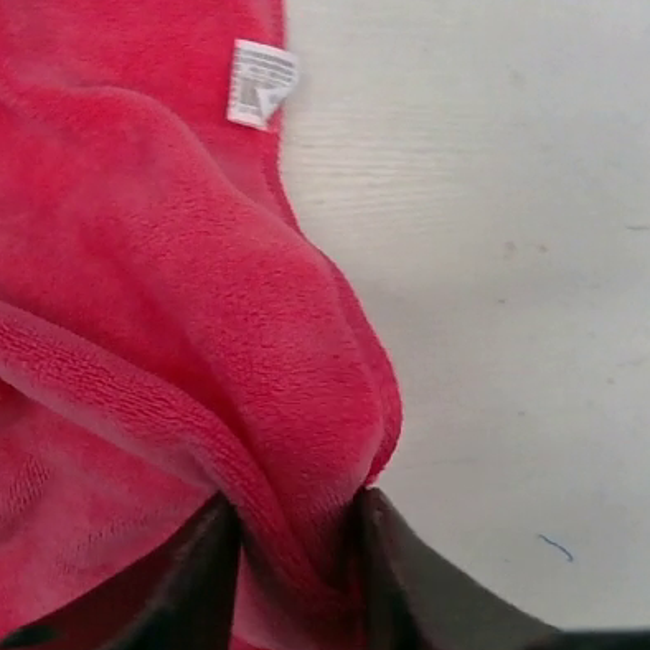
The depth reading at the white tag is 0.206 m.
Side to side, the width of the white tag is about 0.021 m.
